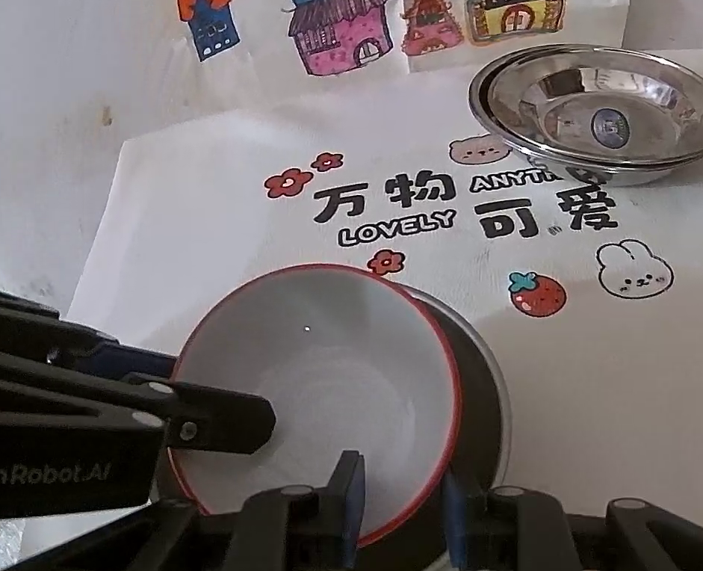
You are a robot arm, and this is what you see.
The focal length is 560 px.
1. Can you tell if pixel (550,252) is closer to the camera than pixel (267,292)?
1. No 2. Yes
1.
2. Which would the camera see as farther away: the dark plate located at (480,404) or pixel (630,515)?
1. pixel (630,515) 2. the dark plate located at (480,404)
2.
3. Guess how far pixel (347,165) is from the lens.
1. 10.7cm 2. 19.7cm 3. 36.1cm 4. 66.1cm
3.
4. How much distance separates the camera from pixel (659,262)?
1. 25.4cm 2. 54.0cm
1.
